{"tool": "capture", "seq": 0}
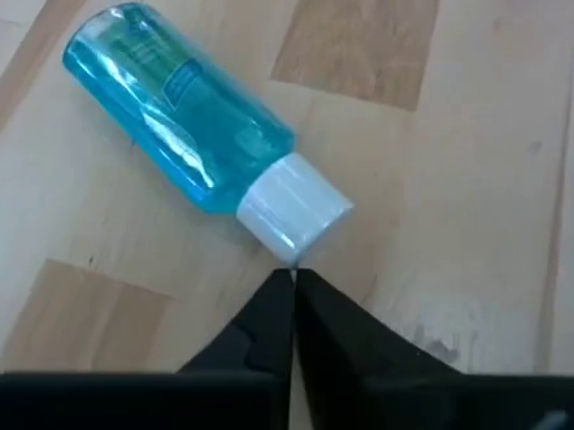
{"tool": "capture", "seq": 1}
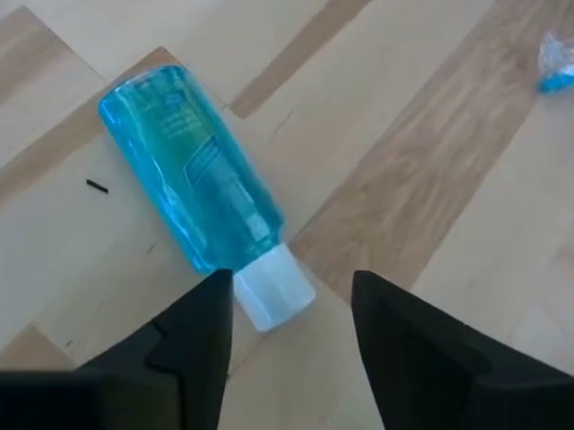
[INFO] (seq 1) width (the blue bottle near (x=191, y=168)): 3.5 centimeters.
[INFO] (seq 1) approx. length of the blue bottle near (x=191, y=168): 9.2 centimeters.
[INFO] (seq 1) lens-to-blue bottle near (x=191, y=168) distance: 12.9 centimeters.
